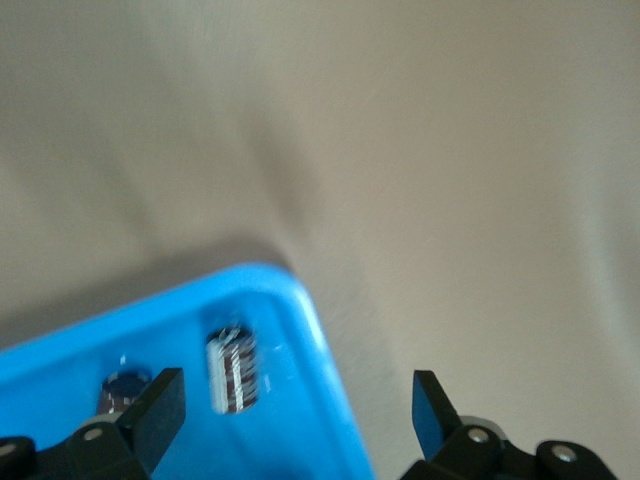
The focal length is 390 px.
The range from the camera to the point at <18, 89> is 20.5 centimeters.
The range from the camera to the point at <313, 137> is 23.7 centimeters.
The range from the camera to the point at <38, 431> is 24.2 centimeters.
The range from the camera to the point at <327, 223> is 25.0 centimeters.
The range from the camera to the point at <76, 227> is 22.4 centimeters.
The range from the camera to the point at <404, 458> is 29.9 centimeters.
